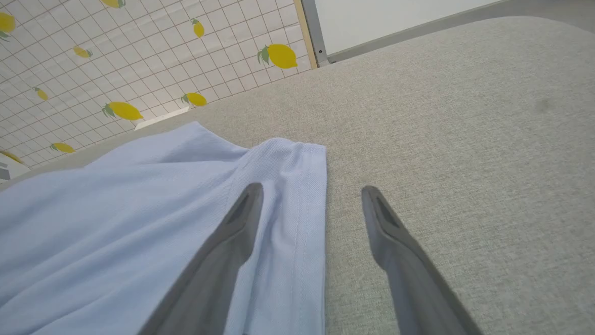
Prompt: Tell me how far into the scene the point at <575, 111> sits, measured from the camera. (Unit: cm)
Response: 17.9

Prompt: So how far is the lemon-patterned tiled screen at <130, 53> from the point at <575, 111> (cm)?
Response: 90.3

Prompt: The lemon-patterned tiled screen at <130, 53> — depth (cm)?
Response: 70.1

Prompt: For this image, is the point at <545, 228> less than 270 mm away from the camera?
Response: Yes

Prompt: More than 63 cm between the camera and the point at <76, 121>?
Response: Yes

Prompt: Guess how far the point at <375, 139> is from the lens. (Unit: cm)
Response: 21.0

